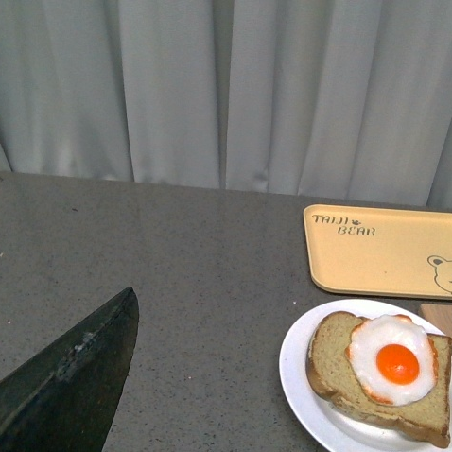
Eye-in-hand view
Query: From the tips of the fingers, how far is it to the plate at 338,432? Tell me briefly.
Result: From the end effector fingertips to the plate at 338,432 it is 28.5 cm.
